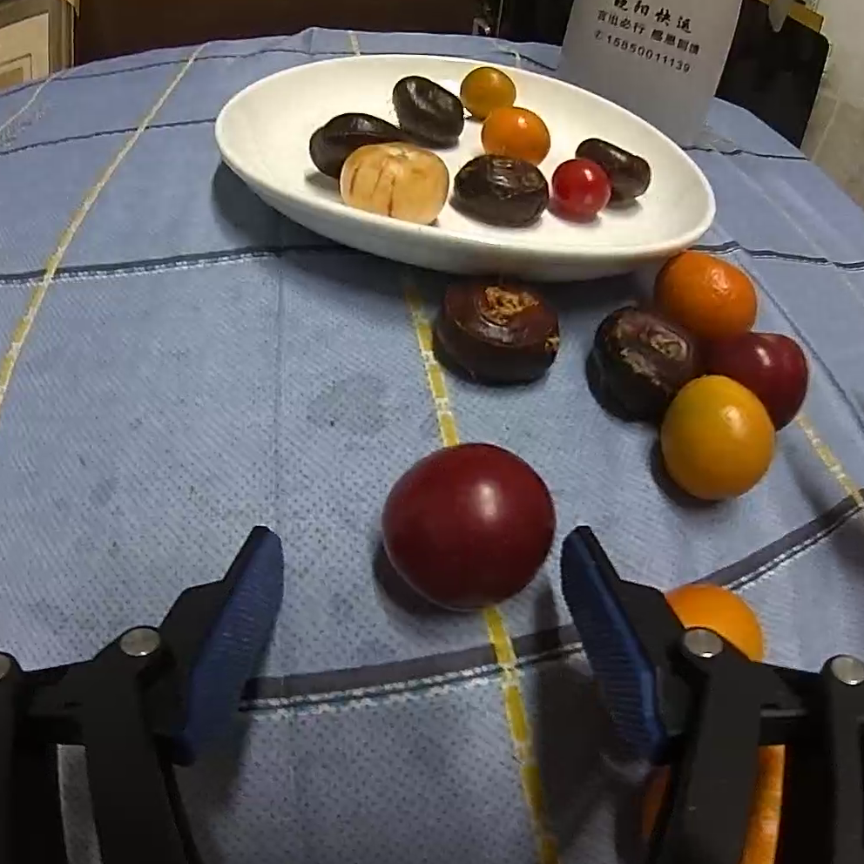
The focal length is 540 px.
What's the camera's distance to the blue cloth at <217, 370>?
A: 27 cm B: 10 cm C: 45 cm D: 17 cm
D
Camera distance of the yellow-orange tomato at <512, 131>?
A: 48 cm B: 25 cm C: 179 cm D: 92 cm
B
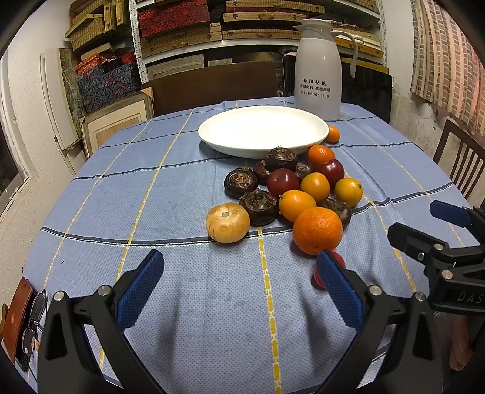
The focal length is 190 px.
What's the camera's distance to the blue checked cloth at <208, 331>?
A: 12 cm B: 4 cm C: 20 cm D: 7 cm
A
Camera distance of the white thermos jug at <319, 66>?
A: 58 cm B: 97 cm C: 35 cm
C
